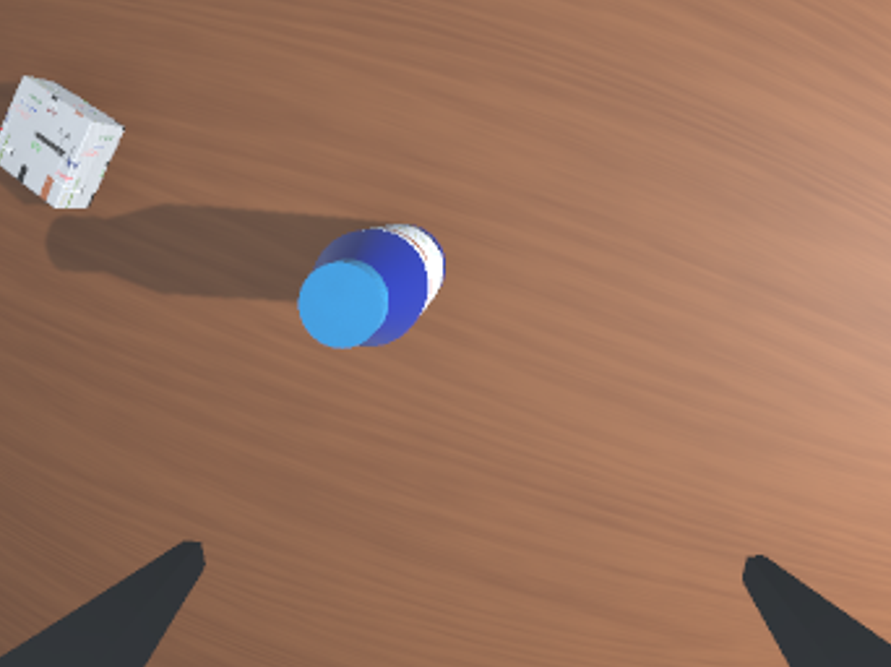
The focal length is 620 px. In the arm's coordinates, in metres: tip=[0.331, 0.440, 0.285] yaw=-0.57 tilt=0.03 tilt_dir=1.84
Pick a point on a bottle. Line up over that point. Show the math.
Bottle: pixel (360, 295)
Where the gripper would land: (491, 319)
Gap right in the image ≈ -0.044 m
Gap up in the image ≈ 0.034 m
Image right, in the arm's axes = (cos(yaw), sin(yaw)) = (cos(-0.57), sin(-0.57)) = (0.842, -0.540)
Image up, in the arm's axes = (-sin(yaw), cos(yaw)) = (0.540, 0.842)
Move = gap right * image right + gap up * image up = -0.044 * (0.842, -0.540) + 0.034 * (0.540, 0.842) = (-0.019, 0.052) m
Goal = tip + move = (0.331, 0.440) + (-0.019, 0.052) = (0.312, 0.492) m
Length of the move = sqrt((-0.019)^2 + 0.052^2) = 0.055 m
Lined up already (within 0.02 m)? 0.055 >= 0.02, so no
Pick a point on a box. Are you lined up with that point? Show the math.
Box: pixel (56, 144)
Where the gripper would land: (491, 319)
Gap right in the image ≈ -0.267 m
Gap up in the image ≈ 0.106 m
Image right, in the arm's axes = (cos(yaw), sin(yaw)) = (cos(-0.57), sin(-0.57)) = (0.842, -0.540)
Image up, in the arm's axes = (-sin(yaw), cos(yaw)) = (0.540, 0.842)
Move = gap right * image right + gap up * image up = -0.267 * (0.842, -0.540) + 0.106 * (0.540, 0.842) = (-0.168, 0.233) m
Goal = tip + move = (0.331, 0.440) + (-0.168, 0.233) = (0.163, 0.673) m
Length of the move = sqrt((-0.168)^2 + 0.233^2) = 0.287 m
Lined up (within 0.02 m)? 0.287 >= 0.02, so no
